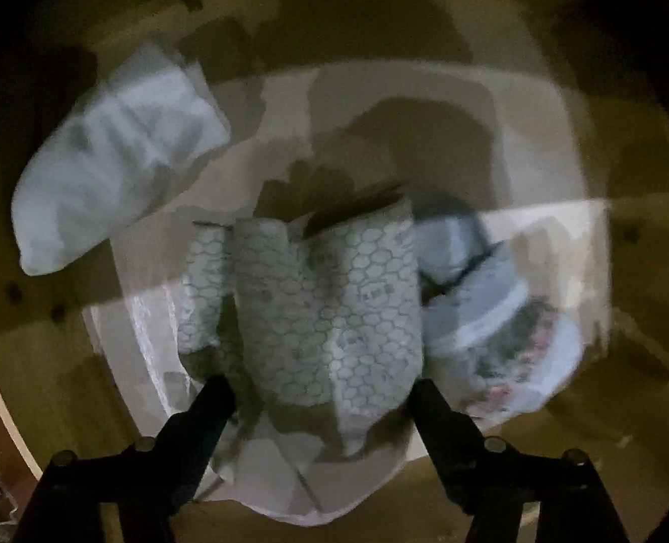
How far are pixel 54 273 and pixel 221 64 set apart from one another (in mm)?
121

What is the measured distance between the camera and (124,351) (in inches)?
4.65

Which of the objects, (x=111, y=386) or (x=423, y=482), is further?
(x=423, y=482)

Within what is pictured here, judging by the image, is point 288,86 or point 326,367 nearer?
point 326,367

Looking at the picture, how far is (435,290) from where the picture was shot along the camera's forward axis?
0.432 ft

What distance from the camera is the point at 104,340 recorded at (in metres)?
0.115

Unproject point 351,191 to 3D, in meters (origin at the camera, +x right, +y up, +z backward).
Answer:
(0.008, 0.034, -0.130)

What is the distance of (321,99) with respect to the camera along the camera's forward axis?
4.85 inches

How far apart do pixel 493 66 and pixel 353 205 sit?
0.127 meters

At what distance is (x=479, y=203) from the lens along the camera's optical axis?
0.140m

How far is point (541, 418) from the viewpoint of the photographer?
158 millimetres

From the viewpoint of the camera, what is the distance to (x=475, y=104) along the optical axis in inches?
5.30

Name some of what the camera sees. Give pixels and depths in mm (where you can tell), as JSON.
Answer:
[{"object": "drawer", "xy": [47, 353]}, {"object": "honeycomb-print underwear", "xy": [324, 313], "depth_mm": 100}]

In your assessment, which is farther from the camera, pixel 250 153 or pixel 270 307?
pixel 250 153

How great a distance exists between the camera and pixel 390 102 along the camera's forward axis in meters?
0.128

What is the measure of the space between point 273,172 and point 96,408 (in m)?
0.133

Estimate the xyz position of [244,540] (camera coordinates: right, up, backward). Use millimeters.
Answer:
(-48, -145, -115)

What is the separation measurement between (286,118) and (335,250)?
0.220ft
